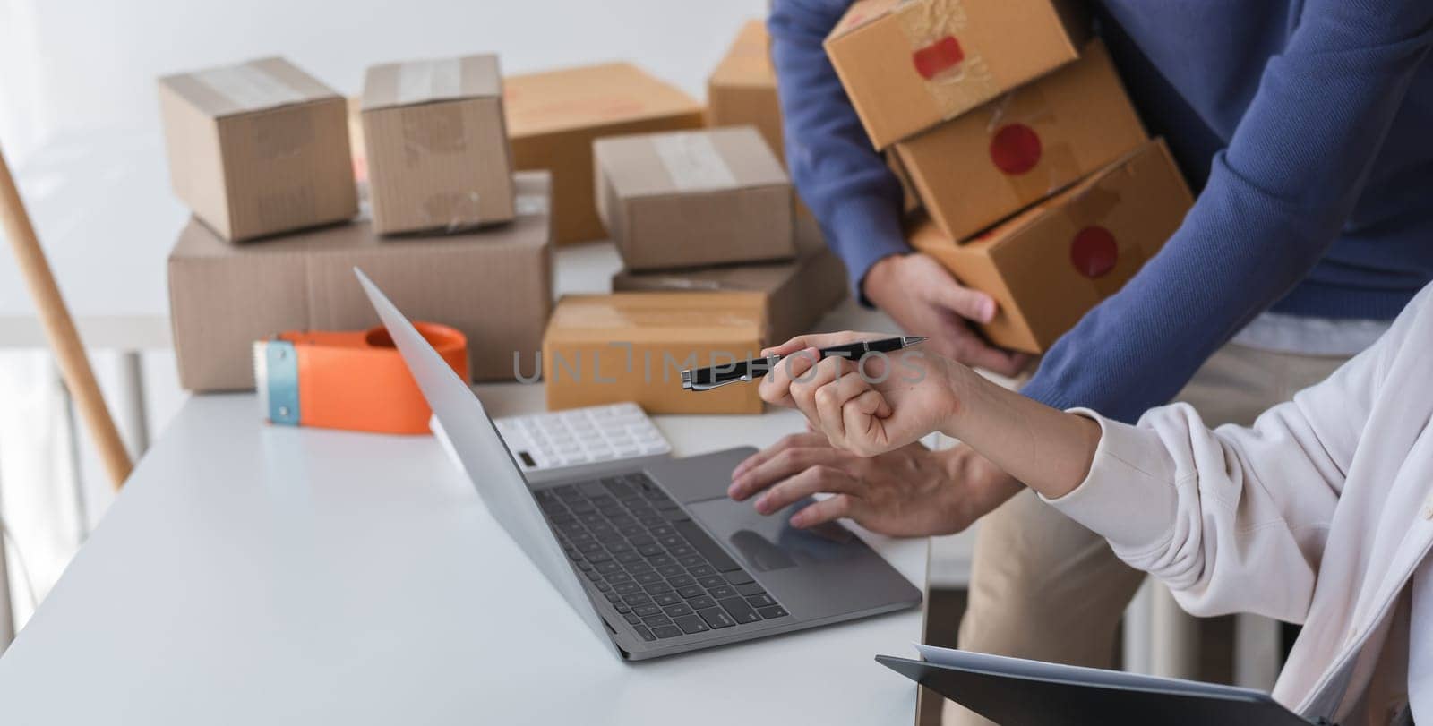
How far is the laptop from me, looking through this camera?
1. 2.76 meters
2. 1.43 meters
2.

What distance is the spot at pixel (1066, 611) from the camera at?
1. 1.73 meters
2. 3.46 meters
3. 6.93 meters
4. 0.87 meters
1.

Report the depth value at the cardboard box at (336, 301).
1. 0.87 meters
2. 1.70 meters
3. 0.44 meters
2.

Estimate how far from the lens the spot at pixel (602, 505) is.
1. 2.44 meters
2. 1.48 meters
3. 0.90 meters
2.

